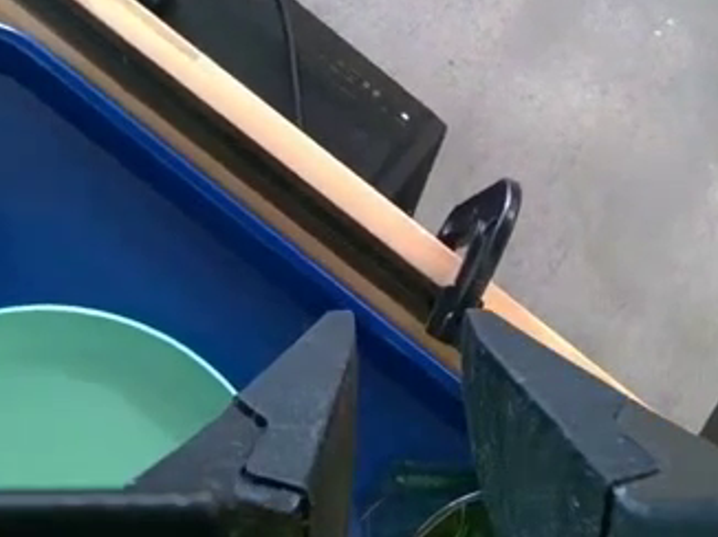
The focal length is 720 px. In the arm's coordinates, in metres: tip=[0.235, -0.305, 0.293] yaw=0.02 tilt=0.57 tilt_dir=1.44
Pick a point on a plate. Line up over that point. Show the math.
Plate: pixel (38, 399)
Going straight down, the gripper lands at: (315, 358)
Gap right in the image: about -0.146 m
Gap up in the image: about -0.022 m
Image right, in the arm's axes = (cos(yaw), sin(yaw)) = (cos(0.02), sin(0.02)) = (1.000, 0.020)
Image up, in the arm's axes = (-sin(yaw), cos(yaw)) = (-0.020, 1.000)
Move = gap right * image right + gap up * image up = -0.146 * (1.000, 0.020) + (-0.022) * (-0.020, 1.000) = (-0.146, -0.025) m
Target = tip + move = (0.235, -0.305) + (-0.146, -0.025) = (0.089, -0.330) m
Length of the move = sqrt((-0.146)^2 + (-0.025)^2) = 0.148 m
Lined up to begin with (within 0.02 m)? 0.148 >= 0.02, so no
